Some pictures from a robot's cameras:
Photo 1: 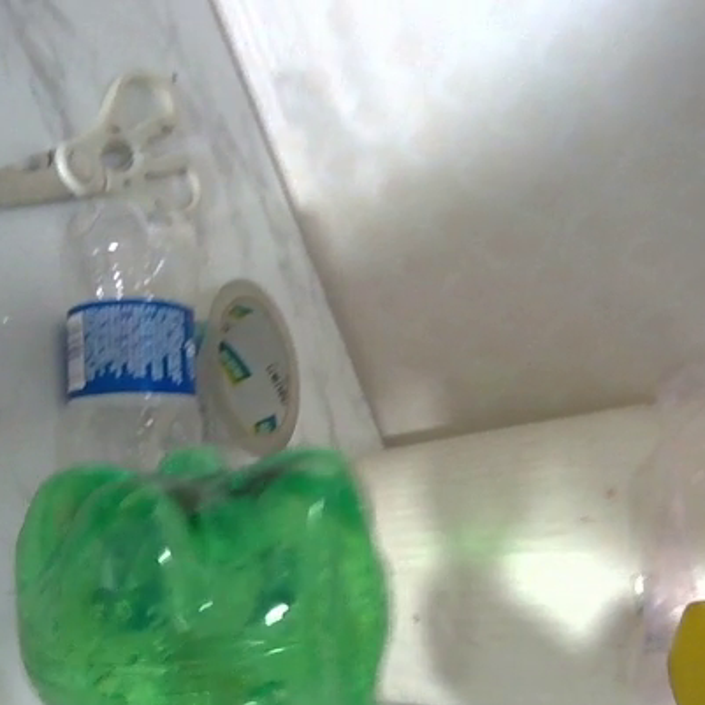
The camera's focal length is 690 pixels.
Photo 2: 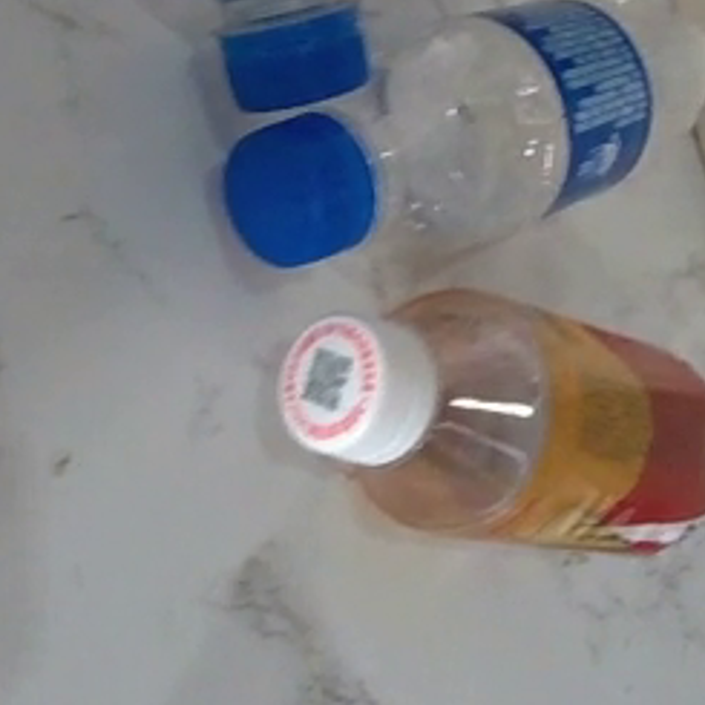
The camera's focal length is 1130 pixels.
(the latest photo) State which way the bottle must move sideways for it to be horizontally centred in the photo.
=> Left
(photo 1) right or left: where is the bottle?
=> Left
